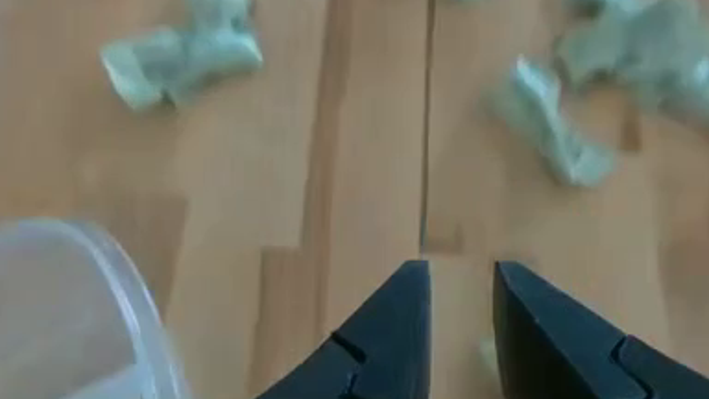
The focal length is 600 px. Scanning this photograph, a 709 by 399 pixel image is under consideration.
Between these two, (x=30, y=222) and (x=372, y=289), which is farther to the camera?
(x=30, y=222)

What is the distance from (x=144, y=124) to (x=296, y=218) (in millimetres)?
74

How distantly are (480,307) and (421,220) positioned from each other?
0.038 meters

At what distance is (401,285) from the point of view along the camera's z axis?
0.311 ft

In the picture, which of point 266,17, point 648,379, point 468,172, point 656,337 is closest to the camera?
point 648,379

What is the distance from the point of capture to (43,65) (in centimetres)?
26.1

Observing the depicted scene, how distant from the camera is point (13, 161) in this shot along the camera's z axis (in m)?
0.245

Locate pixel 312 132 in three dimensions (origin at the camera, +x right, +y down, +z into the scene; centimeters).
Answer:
(-1.5, -2.7, 23.9)

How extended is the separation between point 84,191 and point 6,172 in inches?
1.27

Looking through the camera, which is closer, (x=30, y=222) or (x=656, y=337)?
(x=656, y=337)

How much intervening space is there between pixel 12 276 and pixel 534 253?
0.187m

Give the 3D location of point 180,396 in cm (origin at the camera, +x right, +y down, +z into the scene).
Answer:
(-5.7, 6.5, 20.5)

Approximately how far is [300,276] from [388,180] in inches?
1.91

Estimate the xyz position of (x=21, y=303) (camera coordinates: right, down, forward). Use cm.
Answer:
(-11.5, 3.6, 22.2)

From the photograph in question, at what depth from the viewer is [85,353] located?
214 mm

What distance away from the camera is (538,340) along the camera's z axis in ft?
0.267

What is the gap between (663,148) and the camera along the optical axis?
0.734 feet

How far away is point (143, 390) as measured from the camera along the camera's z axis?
20.6 centimetres

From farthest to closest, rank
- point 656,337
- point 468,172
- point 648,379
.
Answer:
point 468,172
point 656,337
point 648,379

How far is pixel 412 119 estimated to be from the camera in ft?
0.781

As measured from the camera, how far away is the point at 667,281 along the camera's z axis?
20.4cm

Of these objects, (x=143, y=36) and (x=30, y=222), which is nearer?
(x=30, y=222)

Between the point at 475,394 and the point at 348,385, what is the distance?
146 mm
